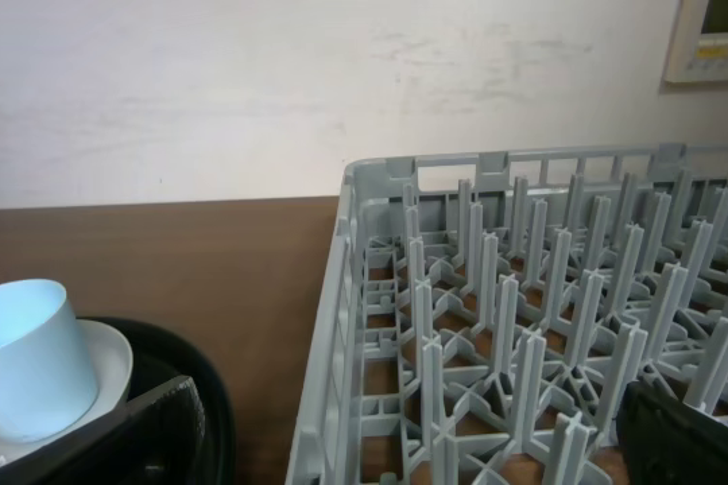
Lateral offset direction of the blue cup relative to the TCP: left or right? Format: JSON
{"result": "left"}

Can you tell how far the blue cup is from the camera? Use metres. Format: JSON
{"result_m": 0.255}

